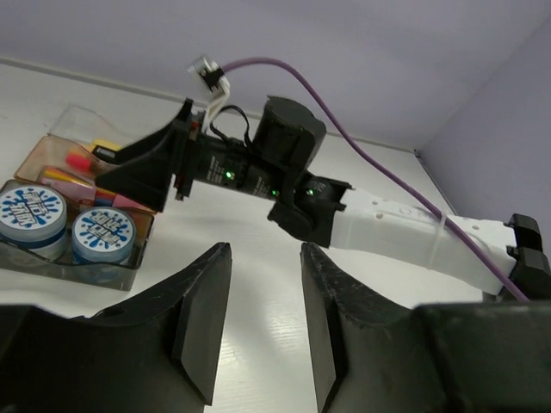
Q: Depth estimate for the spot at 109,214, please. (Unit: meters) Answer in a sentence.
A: The spot at 109,214 sits 0.387 m from the camera.
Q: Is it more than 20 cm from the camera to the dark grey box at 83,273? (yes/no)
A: yes
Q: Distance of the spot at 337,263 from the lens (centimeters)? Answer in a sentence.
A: The spot at 337,263 appears at a camera distance of 59.3 cm.
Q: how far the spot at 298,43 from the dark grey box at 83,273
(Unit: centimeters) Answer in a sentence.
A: The straight-line distance between the spot at 298,43 and the dark grey box at 83,273 is 57.0 cm.
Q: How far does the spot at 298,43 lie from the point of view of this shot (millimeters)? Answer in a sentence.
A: Relative to the camera, the spot at 298,43 sits at a depth of 676 mm.
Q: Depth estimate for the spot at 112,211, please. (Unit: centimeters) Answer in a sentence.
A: From the viewpoint of this photo, the spot at 112,211 is 39.1 cm away.
